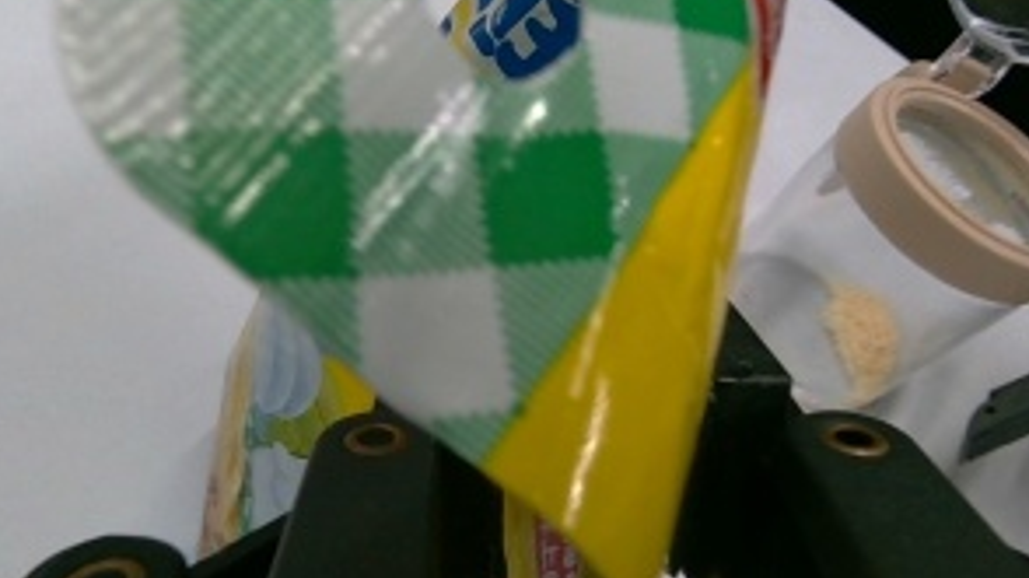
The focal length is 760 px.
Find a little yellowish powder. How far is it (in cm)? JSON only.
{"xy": [859, 313], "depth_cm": 24.2}
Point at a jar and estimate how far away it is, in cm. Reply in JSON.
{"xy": [918, 232], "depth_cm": 21.2}
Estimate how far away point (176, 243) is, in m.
0.225
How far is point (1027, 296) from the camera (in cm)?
21.6
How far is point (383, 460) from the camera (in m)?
0.072
